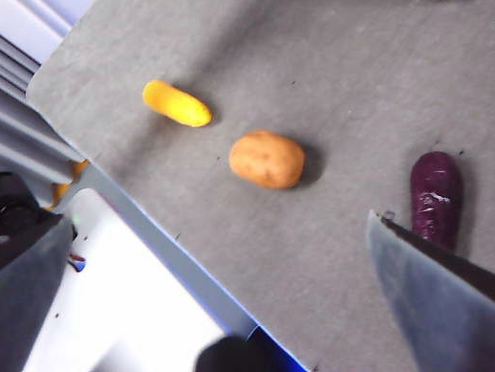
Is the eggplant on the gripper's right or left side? Right.
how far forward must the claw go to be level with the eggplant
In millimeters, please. 221 mm.
